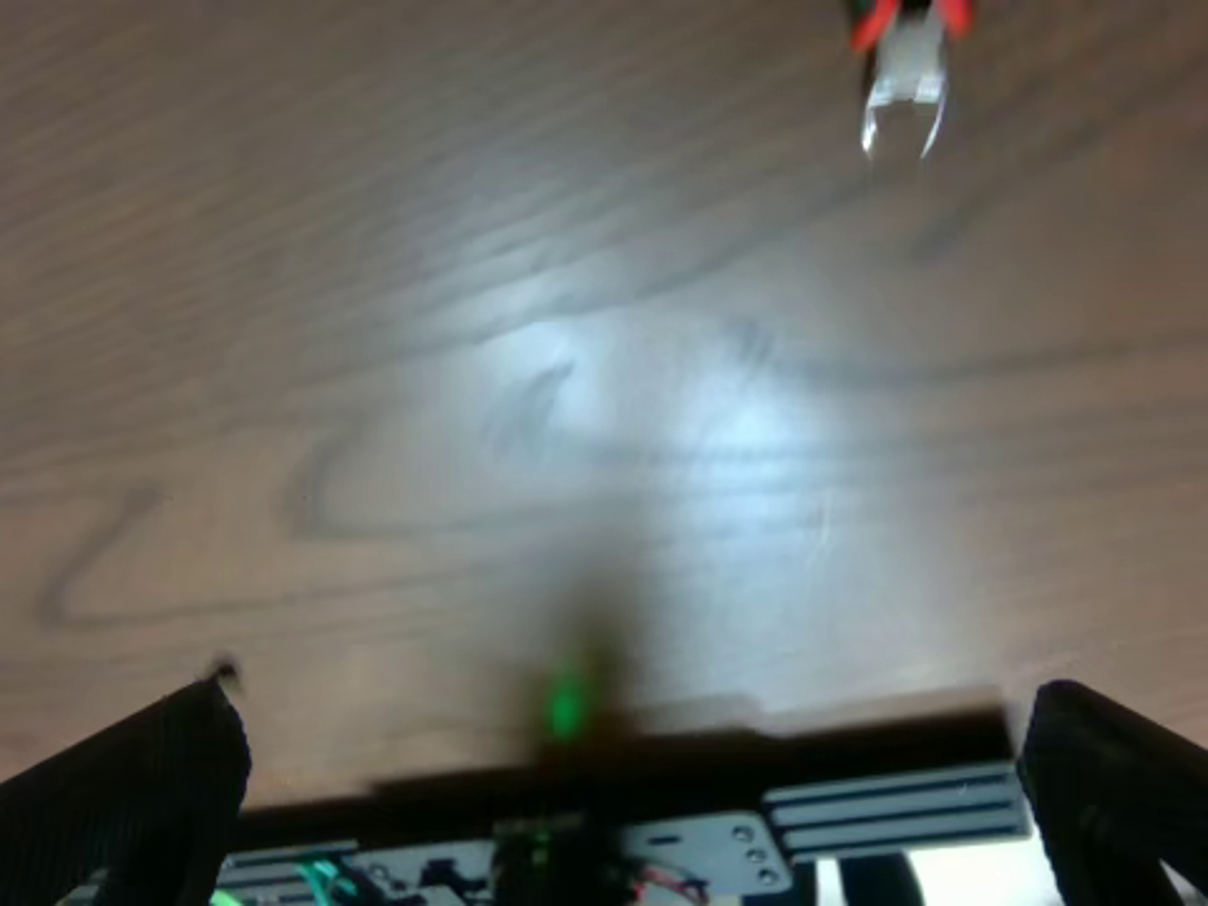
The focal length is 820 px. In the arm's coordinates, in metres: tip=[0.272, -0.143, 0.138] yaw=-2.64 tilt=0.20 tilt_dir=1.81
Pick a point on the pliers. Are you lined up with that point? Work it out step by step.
Pliers: pixel (909, 64)
Going straight down, the gripper lands at: (660, 247)
Gap right in the picture ≈ 0.055 m
Gap up in the picture ≈ 0.048 m
Picture right, in the arm's axes = (cos(yaw), sin(yaw)) = (cos(-2.64), sin(-2.64)) = (-0.877, -0.481)
Picture up, in the arm's axes = (-sin(yaw), cos(yaw)) = (0.481, -0.877)
Move = gap right × picture right + gap up × picture up = 0.055 × (-0.877, -0.481) + 0.048 × (0.481, -0.877) = (-0.025, -0.069) m
Target = tip + move = (0.272, -0.143) + (-0.025, -0.069) = (0.247, -0.212) m
Distance to move = √((-0.025)² + (-0.069)²) = 0.073 m
Lined up (within 0.02 m)? 0.073 ≥ 0.02, so no
